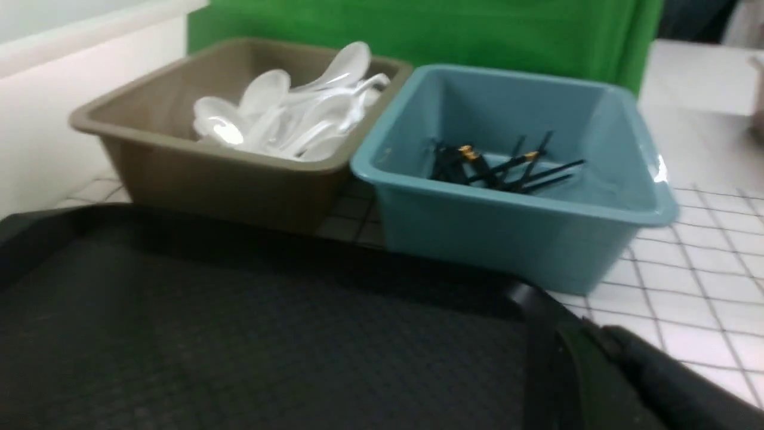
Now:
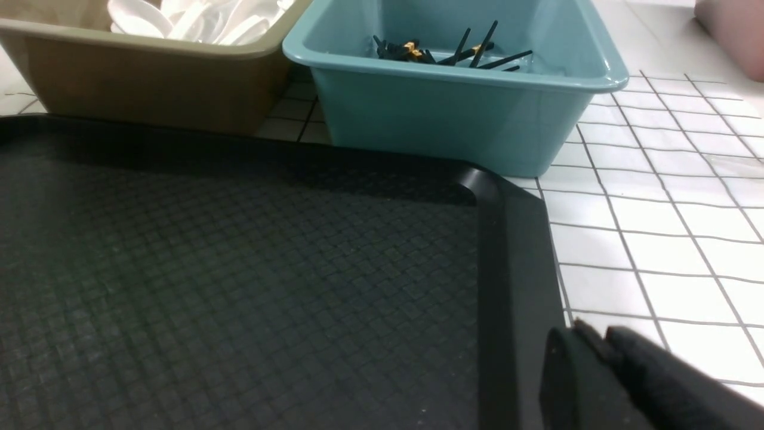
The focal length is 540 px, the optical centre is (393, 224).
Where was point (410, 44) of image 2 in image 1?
[466, 147]
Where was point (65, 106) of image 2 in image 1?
[148, 198]
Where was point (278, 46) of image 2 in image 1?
[347, 162]
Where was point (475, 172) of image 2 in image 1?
[524, 287]
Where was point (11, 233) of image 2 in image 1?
[89, 321]
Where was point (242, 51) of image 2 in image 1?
[315, 167]
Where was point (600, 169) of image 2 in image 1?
[650, 290]
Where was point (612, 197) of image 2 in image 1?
[662, 321]
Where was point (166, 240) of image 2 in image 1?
[227, 339]
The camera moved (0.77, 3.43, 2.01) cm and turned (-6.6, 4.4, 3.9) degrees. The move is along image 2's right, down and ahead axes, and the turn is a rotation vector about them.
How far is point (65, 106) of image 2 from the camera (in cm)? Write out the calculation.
Match in image 1: (148, 198)
Lens distortion: small
With the camera's turn undone = (148, 198) rotated by (6.6, -4.4, -3.9) degrees = (90, 152)
Shift in y = 152 − 106 = 46 px
Pixels from centre = 152 − 224 = -72 px
Depth = (focal length × move down − pixels from centre × move ahead) ÷ shift = (540 × 3.43 − (-72) × 2.01) ÷ 46 = (1852.2 − (-144.72)) ÷ 46 = 1996.92 ÷ 46 = 43.4 cm
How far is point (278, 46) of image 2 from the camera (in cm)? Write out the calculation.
Match in image 1: (347, 162)
Lens distortion: small
With the camera's turn undone = (347, 162) rotated by (6.6, -4.4, -3.9) degrees = (297, 102)
Shift in y = 102 − 46 = 56 px
Pixels from centre = 102 − 224 = -122 px
Depth = (focal length × move down − pixels from centre × move ahead) ÷ shift = (540 × 3.43 − (-122) × 2.01) ÷ 56 = (1852.2 − (-245.22)) ÷ 56 = 2097.42 ÷ 56 = 37.5 cm
